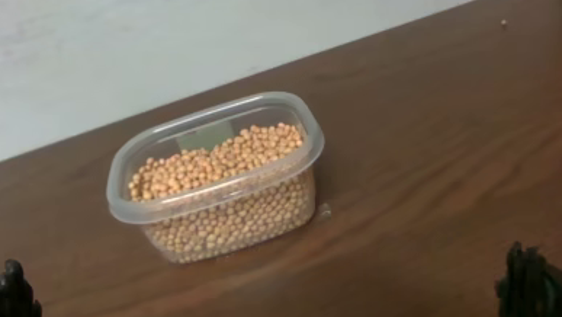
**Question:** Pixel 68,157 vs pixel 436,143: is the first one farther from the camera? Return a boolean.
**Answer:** true

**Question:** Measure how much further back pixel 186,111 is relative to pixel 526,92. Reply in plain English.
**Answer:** In this image, pixel 186,111 is behind pixel 526,92 by roughly 15.0 cm.

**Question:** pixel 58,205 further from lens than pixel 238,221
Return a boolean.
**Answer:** true

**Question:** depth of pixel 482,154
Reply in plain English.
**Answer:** The z-distance from the camera to pixel 482,154 is 38.2 cm.

